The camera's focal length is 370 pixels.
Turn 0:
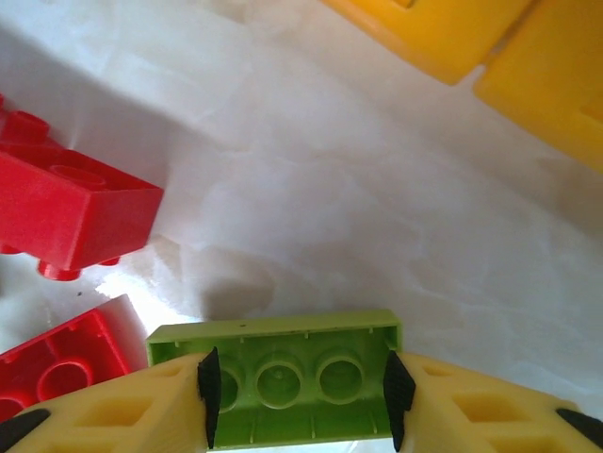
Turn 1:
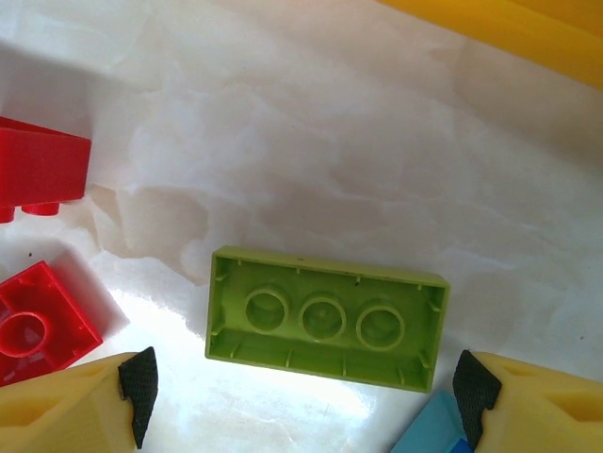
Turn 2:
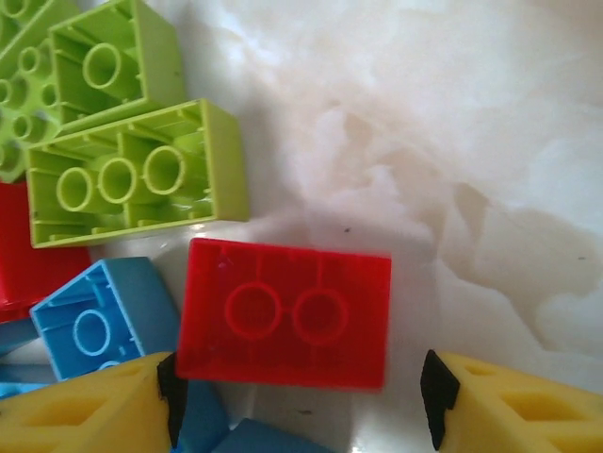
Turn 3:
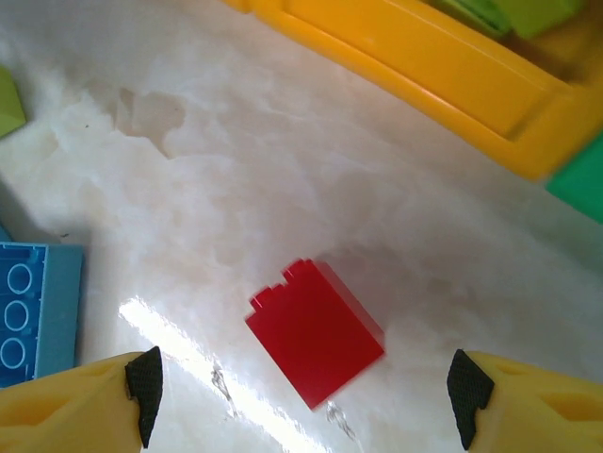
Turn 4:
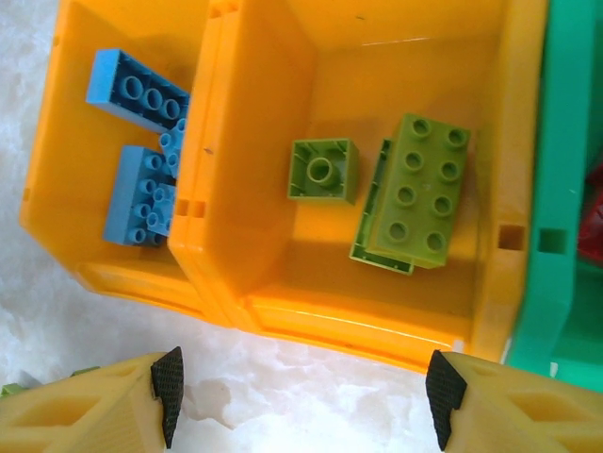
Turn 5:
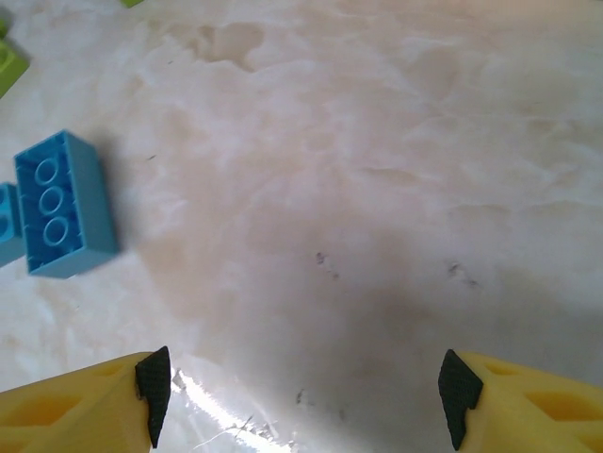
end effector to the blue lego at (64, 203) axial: 9.1 cm
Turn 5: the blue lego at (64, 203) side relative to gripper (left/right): left
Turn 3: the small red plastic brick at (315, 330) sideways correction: right 0.4 cm
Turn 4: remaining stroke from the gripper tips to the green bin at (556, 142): 3.4 cm
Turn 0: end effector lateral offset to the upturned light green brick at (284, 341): left 0.5 cm
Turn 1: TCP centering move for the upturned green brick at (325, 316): right 0.6 cm, up 0.2 cm
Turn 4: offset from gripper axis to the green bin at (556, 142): right 7.1 cm, up 5.0 cm
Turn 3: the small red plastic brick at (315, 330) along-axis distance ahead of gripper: 2.9 cm
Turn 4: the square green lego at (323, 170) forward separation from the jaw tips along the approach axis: 12.2 cm
